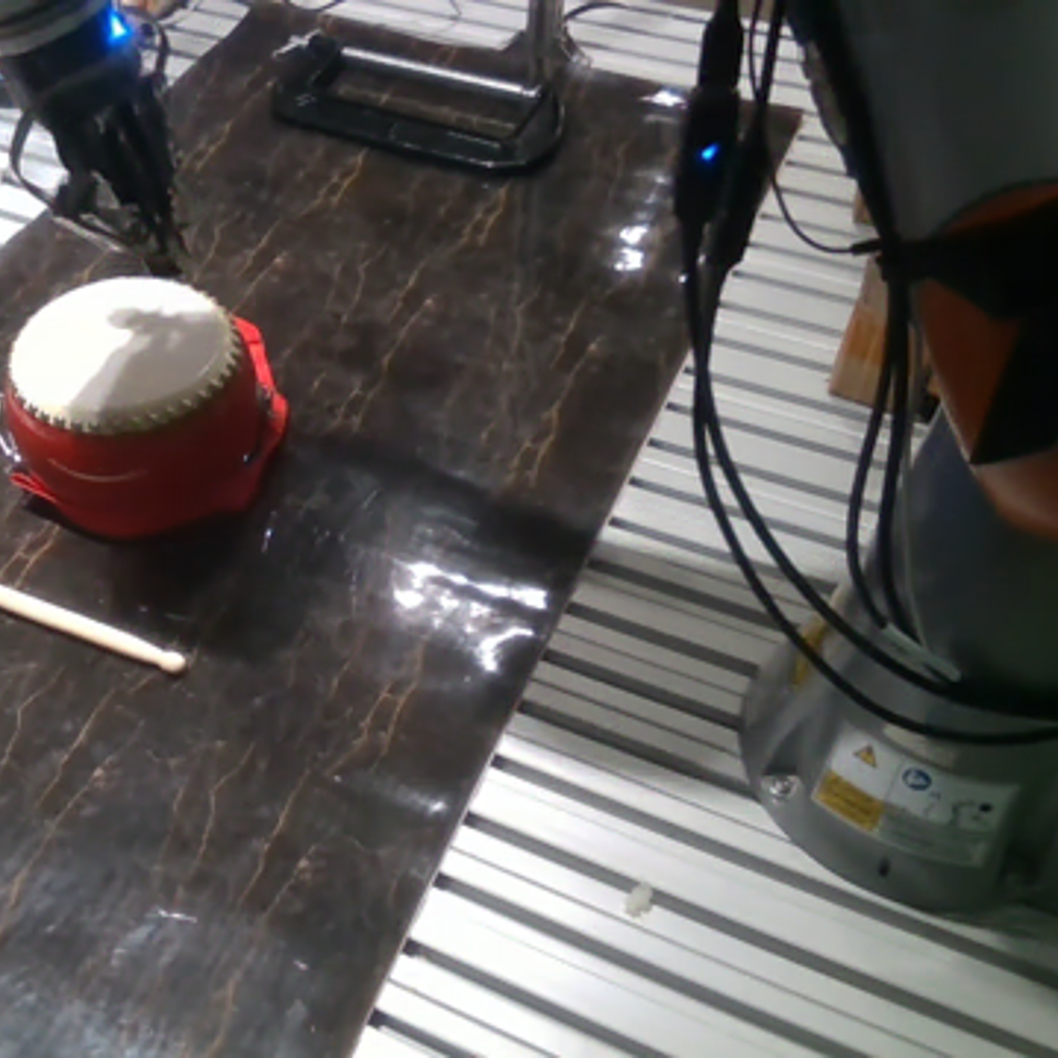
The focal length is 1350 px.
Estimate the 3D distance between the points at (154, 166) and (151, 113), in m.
0.04
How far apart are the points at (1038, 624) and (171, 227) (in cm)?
53.1
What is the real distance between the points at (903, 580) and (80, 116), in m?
0.49
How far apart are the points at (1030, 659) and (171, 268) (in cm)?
52.5
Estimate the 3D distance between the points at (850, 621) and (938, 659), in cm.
5.1
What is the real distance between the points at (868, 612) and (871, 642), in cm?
1.5
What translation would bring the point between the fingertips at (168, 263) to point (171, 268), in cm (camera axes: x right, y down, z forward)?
0.3, 0.6, -1.3
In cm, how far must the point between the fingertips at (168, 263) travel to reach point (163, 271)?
1.9
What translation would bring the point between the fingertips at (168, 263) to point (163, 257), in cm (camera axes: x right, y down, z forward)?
-0.1, 0.0, -1.9
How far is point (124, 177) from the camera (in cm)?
77.9
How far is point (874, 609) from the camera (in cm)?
69.0
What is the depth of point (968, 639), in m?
0.66
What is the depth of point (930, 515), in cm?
67.8
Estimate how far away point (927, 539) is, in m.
0.68
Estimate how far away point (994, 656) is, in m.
0.65
